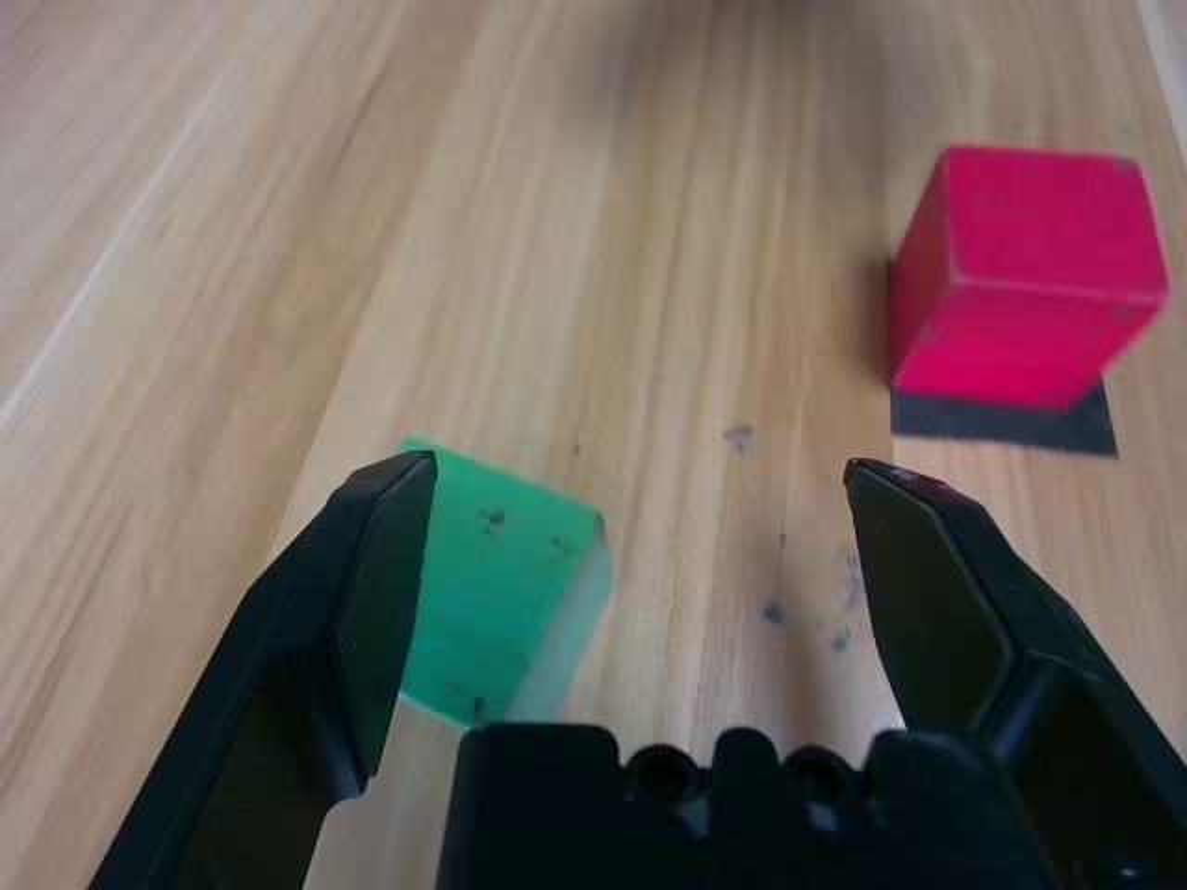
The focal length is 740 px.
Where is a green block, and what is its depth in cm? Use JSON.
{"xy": [516, 557], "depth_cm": 11.8}
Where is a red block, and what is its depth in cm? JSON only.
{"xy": [1028, 273], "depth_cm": 13.8}
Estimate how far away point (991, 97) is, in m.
0.219
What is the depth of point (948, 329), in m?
0.151
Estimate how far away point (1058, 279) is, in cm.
13.7
